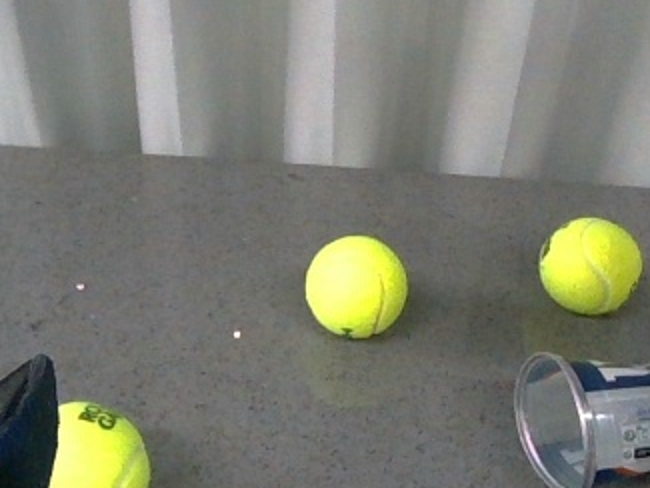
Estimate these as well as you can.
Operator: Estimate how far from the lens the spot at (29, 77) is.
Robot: roughly 70.1 cm
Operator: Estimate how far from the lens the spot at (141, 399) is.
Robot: roughly 48.0 cm
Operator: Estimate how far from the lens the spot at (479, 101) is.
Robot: roughly 71.5 cm
